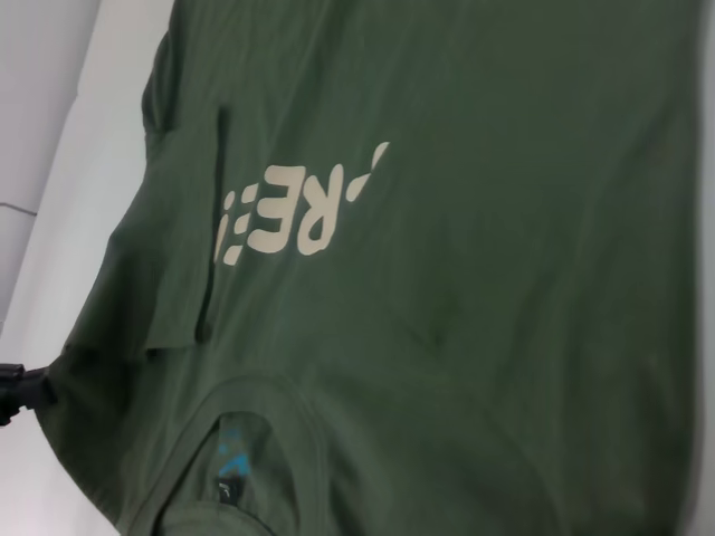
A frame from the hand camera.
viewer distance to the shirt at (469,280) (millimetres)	276
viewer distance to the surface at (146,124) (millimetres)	582
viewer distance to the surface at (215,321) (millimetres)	434
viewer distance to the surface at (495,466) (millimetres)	243
